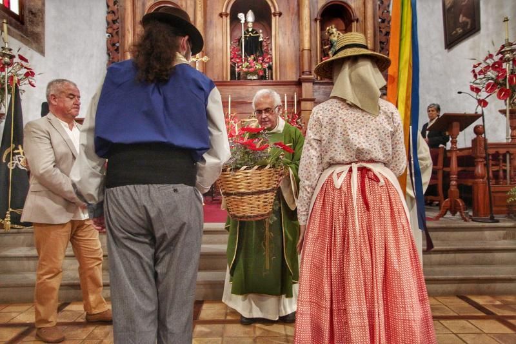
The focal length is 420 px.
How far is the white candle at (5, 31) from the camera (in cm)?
459.0
